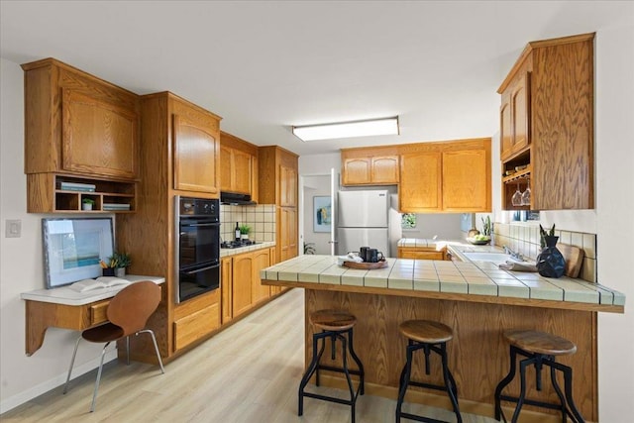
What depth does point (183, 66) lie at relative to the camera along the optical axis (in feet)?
6.91

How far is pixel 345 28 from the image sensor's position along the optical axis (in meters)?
1.66

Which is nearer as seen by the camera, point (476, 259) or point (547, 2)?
point (547, 2)

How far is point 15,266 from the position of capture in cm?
205

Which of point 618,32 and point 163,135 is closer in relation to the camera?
point 618,32

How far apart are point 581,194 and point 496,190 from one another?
7.19 feet

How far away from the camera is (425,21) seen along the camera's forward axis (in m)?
1.59

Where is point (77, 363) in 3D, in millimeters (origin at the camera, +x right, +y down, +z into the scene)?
(-1886, 1195, 2408)

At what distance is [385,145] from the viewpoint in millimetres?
4375

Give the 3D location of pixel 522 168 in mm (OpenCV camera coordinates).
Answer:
(1439, -298, 2139)

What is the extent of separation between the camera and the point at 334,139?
396 centimetres

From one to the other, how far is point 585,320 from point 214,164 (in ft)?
10.4

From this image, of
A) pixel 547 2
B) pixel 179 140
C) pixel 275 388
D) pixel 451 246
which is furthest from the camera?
pixel 451 246

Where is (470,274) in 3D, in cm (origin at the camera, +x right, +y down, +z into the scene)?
(96, 40, 192)

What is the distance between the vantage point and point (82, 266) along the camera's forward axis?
2.40 m

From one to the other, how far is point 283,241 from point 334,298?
2557mm

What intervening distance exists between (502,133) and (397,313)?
1666mm

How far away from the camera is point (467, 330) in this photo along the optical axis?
199 cm

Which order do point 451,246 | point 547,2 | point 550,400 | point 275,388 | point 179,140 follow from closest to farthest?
1. point 547,2
2. point 550,400
3. point 275,388
4. point 179,140
5. point 451,246

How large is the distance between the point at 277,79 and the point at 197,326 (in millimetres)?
2318

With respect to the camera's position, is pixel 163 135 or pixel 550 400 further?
pixel 163 135

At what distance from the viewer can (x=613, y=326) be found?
1.69 meters

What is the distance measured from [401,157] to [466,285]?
298 centimetres
